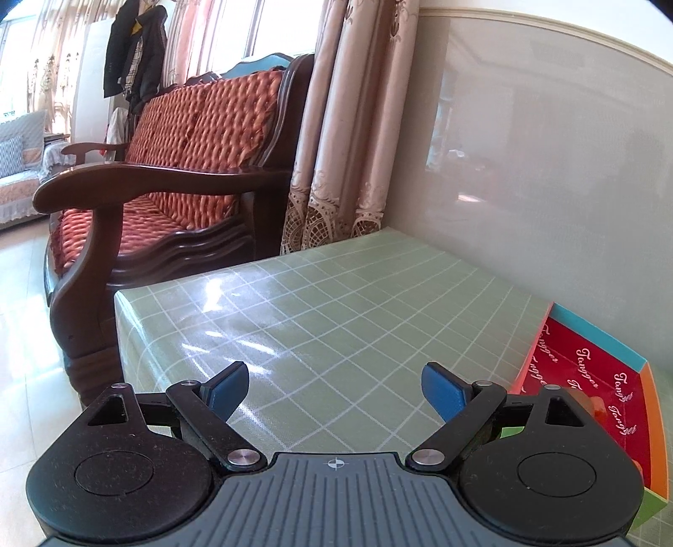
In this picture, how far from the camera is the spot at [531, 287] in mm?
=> ~514 millimeters.
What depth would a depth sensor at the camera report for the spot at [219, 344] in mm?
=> ~243 millimeters.
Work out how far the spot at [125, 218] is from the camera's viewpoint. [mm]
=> ~826 millimeters.
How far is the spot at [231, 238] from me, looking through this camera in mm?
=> ~708 millimeters.
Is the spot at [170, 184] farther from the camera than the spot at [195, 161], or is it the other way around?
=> The spot at [195, 161].
